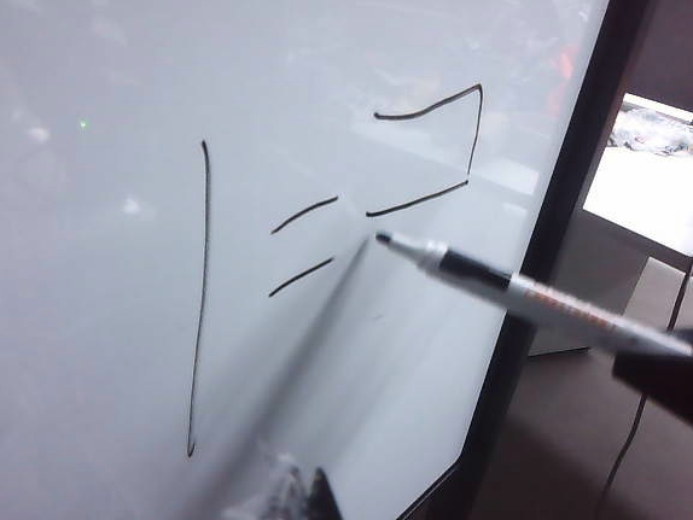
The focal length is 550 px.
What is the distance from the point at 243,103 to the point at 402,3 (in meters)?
0.073

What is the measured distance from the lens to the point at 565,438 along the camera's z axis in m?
1.437

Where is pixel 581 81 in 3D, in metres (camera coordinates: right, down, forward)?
(0.144, -0.109, 0.337)

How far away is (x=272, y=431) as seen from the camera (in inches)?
10.00

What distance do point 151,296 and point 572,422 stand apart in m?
1.545

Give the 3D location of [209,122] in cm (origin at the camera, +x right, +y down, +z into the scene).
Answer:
(-3.9, -3.9, 15.7)

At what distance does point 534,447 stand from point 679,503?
34.7 centimetres

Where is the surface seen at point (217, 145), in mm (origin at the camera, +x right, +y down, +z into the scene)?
(-38, -34, 162)

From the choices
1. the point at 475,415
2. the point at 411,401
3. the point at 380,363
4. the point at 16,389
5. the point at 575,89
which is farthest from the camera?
the point at 475,415

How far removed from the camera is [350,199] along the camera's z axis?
0.718ft

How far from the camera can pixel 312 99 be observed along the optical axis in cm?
18.1

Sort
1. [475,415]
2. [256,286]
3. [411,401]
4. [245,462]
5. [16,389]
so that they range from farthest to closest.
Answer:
[475,415]
[411,401]
[245,462]
[256,286]
[16,389]

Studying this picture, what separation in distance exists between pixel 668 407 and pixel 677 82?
1407mm

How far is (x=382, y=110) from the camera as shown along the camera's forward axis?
0.686 feet

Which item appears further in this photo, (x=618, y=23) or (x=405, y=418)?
(x=405, y=418)

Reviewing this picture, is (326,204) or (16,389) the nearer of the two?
(16,389)

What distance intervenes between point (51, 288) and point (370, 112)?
122mm

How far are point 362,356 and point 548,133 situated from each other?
17.9 cm

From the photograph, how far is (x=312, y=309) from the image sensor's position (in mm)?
233

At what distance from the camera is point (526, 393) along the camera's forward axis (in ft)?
5.131

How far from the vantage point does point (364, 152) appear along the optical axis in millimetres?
213

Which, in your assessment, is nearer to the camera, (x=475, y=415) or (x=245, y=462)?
(x=245, y=462)

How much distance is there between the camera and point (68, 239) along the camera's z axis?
5.59 inches
